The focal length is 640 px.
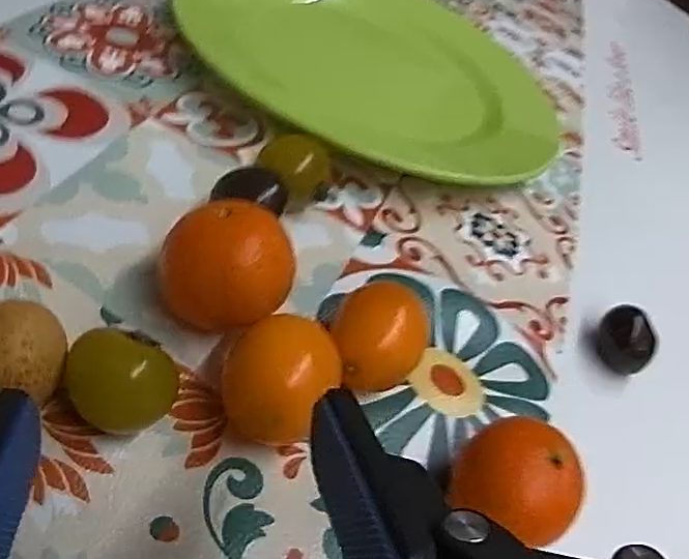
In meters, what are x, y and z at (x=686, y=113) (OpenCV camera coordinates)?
(0.343, -0.147, 0.546)

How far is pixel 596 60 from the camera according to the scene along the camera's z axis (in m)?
0.53

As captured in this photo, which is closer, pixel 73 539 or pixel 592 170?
pixel 73 539

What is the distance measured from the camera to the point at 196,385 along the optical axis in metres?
0.18

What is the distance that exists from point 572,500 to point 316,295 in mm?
107

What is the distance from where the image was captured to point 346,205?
0.25 metres

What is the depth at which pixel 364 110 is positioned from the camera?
298 millimetres

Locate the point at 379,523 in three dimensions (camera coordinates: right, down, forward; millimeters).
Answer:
(6, 34, 85)

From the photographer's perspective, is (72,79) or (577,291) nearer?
(72,79)

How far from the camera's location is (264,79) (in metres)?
0.27

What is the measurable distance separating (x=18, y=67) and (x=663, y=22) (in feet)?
3.06

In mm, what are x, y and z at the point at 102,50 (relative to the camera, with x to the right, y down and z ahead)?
(-109, -107, 268)

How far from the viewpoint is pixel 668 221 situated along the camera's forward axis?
1.206ft

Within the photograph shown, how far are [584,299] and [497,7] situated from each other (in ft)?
1.14

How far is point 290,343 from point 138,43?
193 millimetres

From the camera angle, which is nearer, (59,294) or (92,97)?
(59,294)

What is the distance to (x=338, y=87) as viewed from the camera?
1.005 ft

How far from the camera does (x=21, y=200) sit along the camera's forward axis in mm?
194

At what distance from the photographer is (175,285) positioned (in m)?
0.17

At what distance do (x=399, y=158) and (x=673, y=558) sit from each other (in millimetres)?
191

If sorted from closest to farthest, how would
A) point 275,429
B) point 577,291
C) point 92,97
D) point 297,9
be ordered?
point 275,429
point 92,97
point 577,291
point 297,9

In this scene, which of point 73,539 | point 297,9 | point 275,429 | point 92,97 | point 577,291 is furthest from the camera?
point 297,9

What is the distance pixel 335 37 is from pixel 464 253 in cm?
15.7
